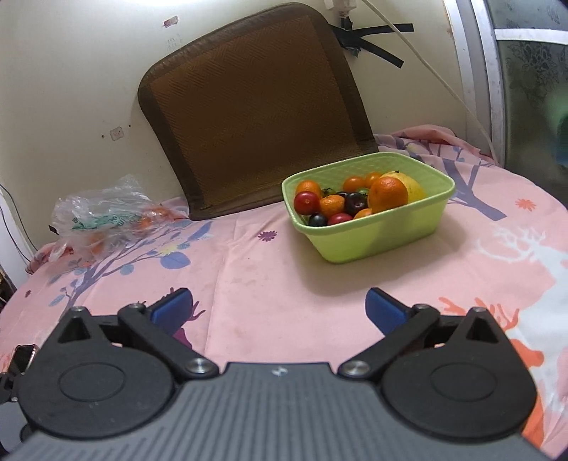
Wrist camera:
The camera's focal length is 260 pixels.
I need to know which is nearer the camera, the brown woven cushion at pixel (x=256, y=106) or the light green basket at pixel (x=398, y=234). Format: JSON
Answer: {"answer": "light green basket"}
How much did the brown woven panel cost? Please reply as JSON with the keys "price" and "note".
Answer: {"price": null, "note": "The photo can't show what the panel cost."}
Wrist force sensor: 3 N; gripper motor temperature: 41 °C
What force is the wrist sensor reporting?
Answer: 3 N
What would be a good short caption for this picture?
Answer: A robot gripper faces a container of fruit on a patterned cloth.
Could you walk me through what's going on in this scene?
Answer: A green container full of colourful fruit sits on a pink cloth patterned with trees and flowers. Behind it, a brown woven panel leans against a pale wall, and a clear plastic bag lies off to the left. Two dark gripper fingers reach in at the bottom of the view.
